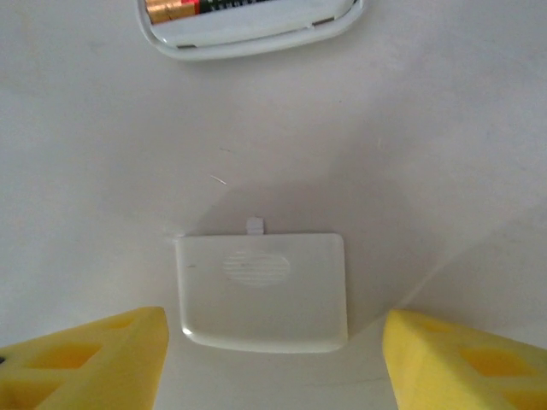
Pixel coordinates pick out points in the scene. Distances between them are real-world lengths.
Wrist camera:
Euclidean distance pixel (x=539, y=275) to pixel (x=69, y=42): 14 cm
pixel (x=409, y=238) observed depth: 9 cm
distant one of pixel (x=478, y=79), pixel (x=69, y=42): Pixel (x=69, y=42)
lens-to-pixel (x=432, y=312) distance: 9 cm
